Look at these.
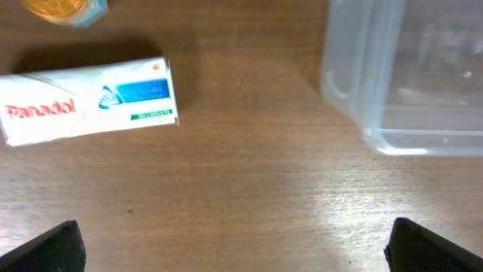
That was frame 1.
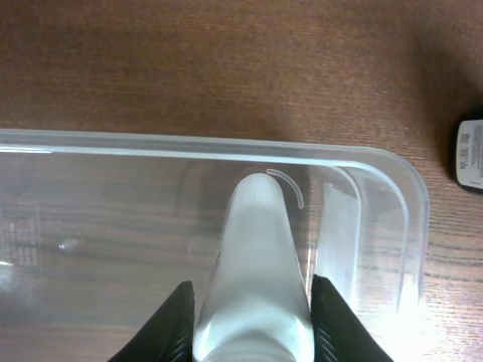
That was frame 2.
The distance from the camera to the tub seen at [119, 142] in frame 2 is 19 centimetres.
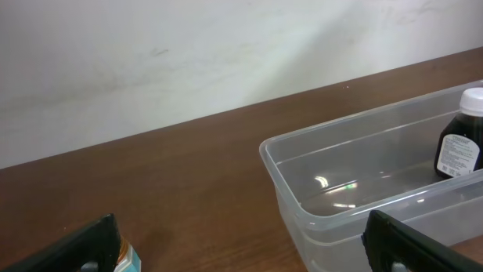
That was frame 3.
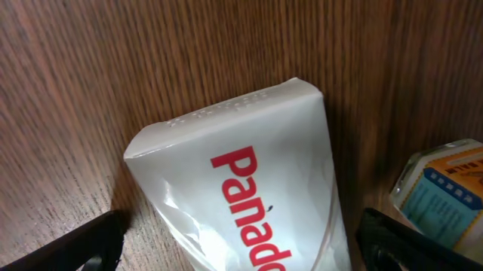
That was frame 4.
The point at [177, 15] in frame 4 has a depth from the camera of 7 centimetres.
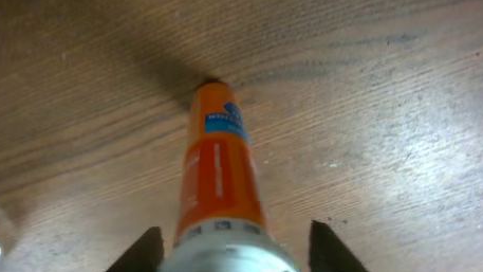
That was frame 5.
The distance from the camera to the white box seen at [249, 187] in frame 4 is 6 centimetres.
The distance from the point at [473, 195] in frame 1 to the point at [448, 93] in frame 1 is 13 centimetres.
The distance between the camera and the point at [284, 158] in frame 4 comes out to 6 centimetres.
